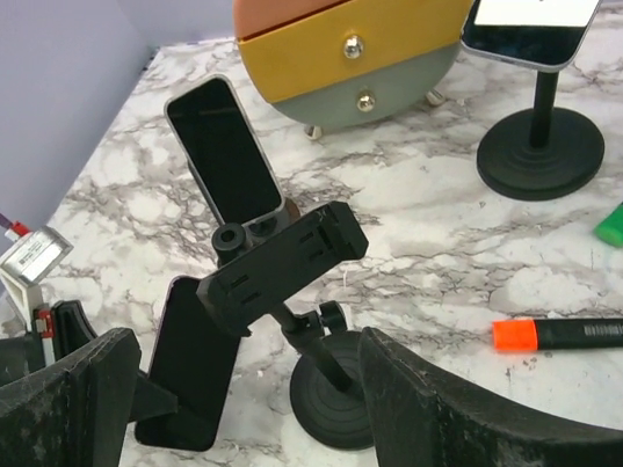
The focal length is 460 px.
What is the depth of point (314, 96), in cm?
51.7
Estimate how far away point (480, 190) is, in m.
0.475
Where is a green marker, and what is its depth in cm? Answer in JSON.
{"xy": [614, 231], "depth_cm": 39.1}
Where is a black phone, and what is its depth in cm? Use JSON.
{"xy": [544, 46], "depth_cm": 28.0}
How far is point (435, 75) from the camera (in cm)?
49.4
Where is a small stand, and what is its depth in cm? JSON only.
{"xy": [542, 153], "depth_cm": 44.4}
